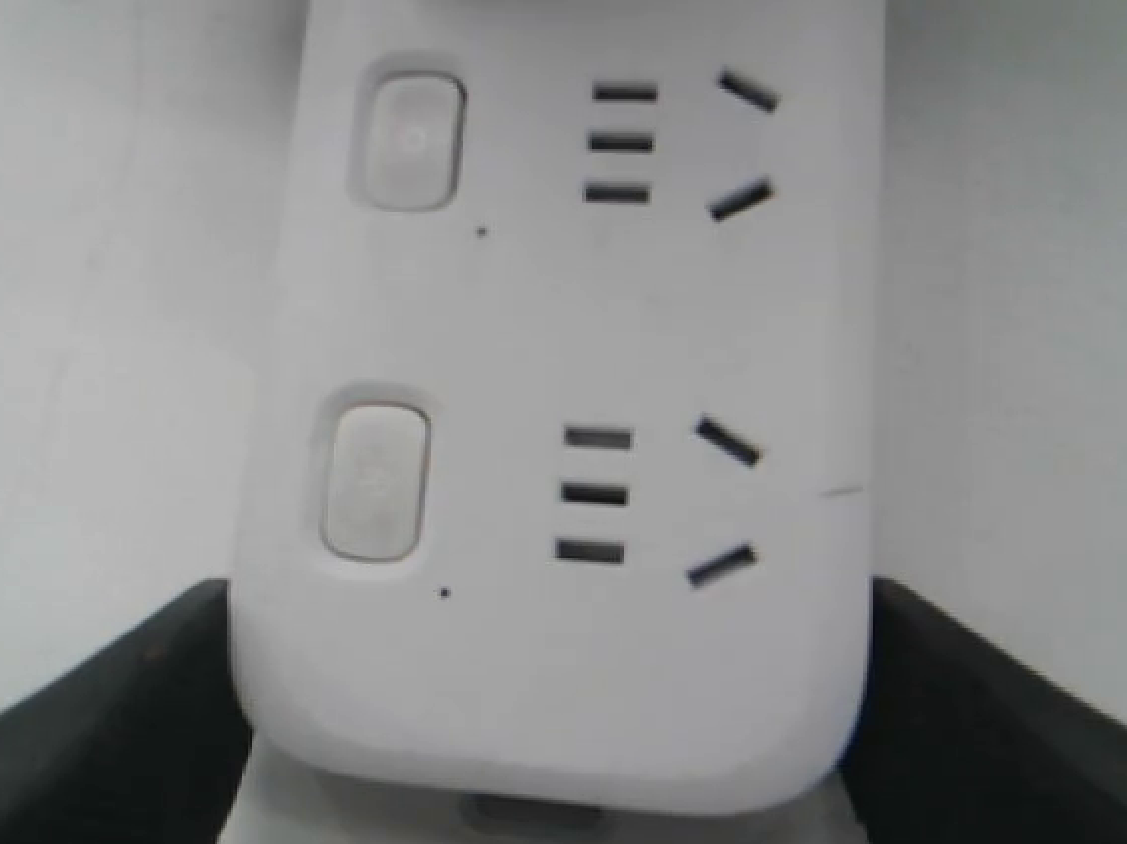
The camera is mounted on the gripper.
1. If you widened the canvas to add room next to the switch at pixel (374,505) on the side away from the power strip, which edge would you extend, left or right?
left
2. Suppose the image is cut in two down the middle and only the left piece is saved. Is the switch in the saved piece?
yes
